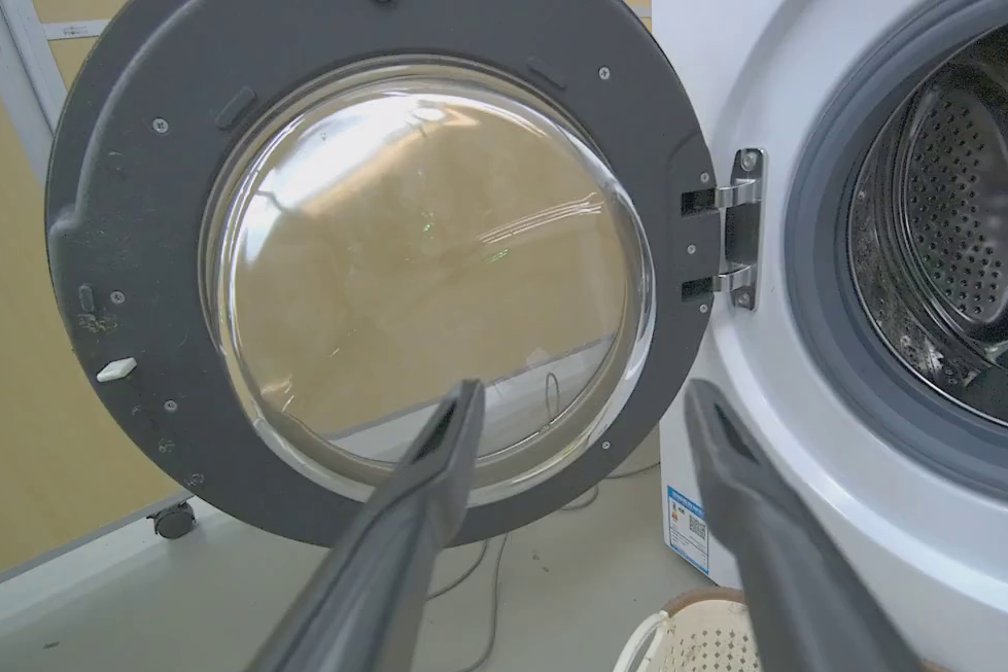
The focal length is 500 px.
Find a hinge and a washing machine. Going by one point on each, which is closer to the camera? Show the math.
Hinge: at (739, 197), depth ≈ 42.3 cm
Washing machine: at (387, 248), depth ≈ 32.9 cm
Comparison: 32.9 < 42.3
Closer to the camera: washing machine
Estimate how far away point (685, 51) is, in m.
0.422
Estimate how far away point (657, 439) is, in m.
1.001
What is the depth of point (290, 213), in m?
0.308
